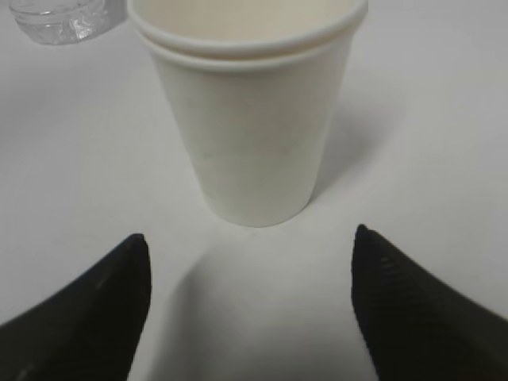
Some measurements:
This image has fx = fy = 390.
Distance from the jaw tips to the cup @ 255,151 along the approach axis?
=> Around 0.019 m to go.
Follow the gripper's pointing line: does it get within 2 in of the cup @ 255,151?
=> yep
